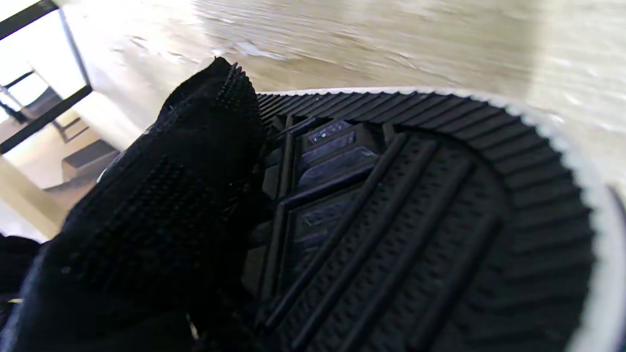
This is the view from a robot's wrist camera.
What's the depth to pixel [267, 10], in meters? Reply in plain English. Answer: The estimated depth of pixel [267, 10] from the camera is 0.155 meters.
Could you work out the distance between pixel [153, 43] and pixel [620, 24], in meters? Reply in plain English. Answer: The segment joining pixel [153, 43] and pixel [620, 24] has a length of 0.280 meters.
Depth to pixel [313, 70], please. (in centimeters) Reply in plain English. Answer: Looking through the camera, pixel [313, 70] is about 16.5 centimeters away.
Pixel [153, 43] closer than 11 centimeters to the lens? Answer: No
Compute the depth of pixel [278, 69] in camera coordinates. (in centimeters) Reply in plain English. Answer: From where the picture was taken, pixel [278, 69] is about 18.2 centimeters away.
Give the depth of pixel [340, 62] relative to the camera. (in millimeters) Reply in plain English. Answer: Looking through the camera, pixel [340, 62] is about 151 millimeters away.
